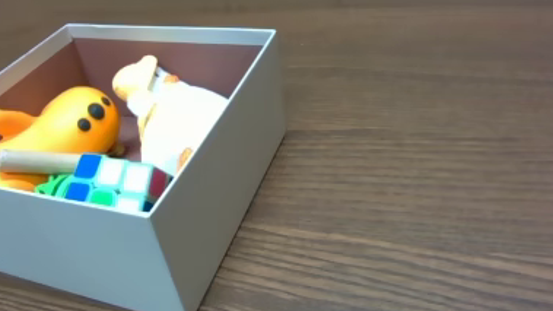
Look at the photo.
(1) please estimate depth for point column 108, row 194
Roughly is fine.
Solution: Point column 108, row 194 sits about 25 cm away.
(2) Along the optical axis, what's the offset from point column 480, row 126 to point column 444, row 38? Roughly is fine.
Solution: It's 12 cm farther away.
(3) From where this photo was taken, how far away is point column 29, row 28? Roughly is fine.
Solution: I'd say 66 cm.
